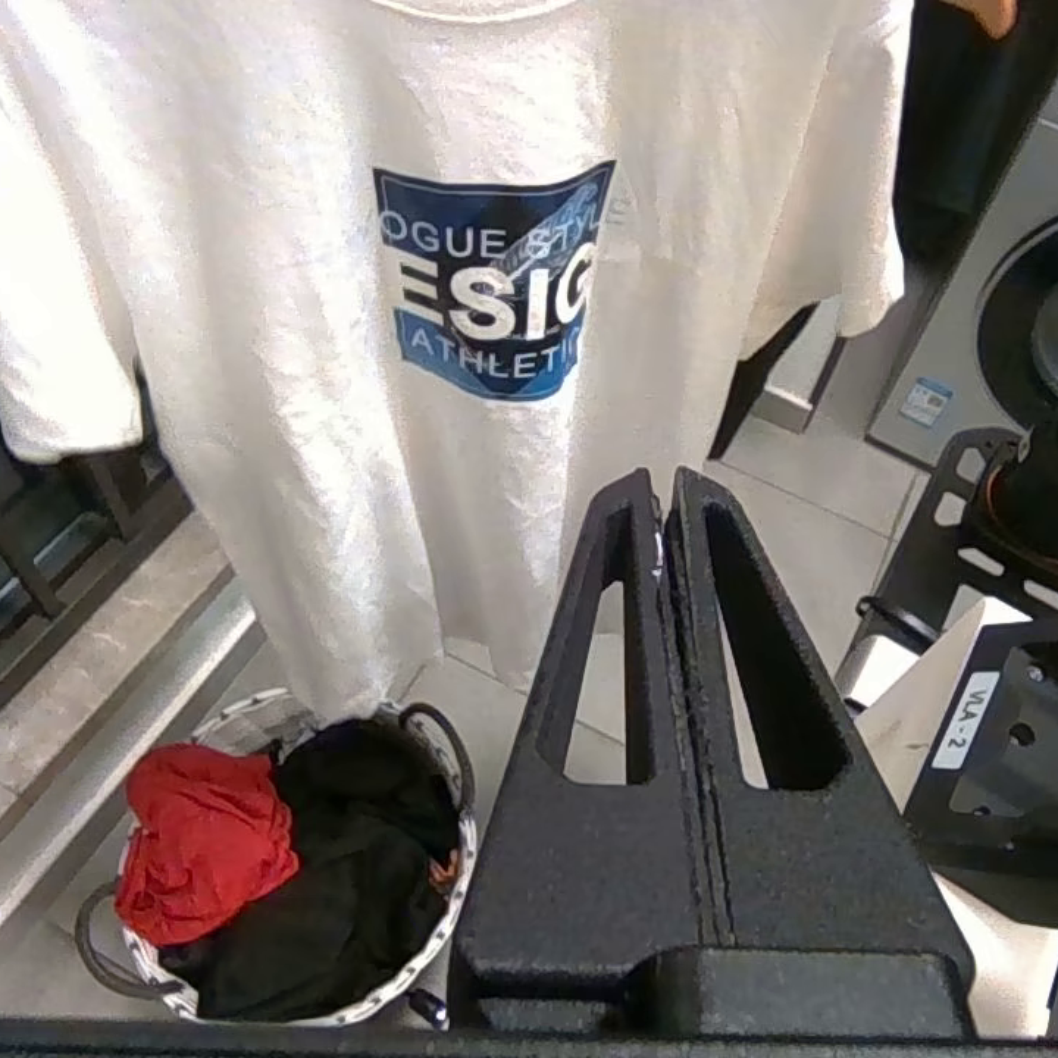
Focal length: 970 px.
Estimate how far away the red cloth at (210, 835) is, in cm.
95.9
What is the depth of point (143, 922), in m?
0.939
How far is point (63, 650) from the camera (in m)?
1.214
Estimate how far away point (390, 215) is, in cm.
51.3
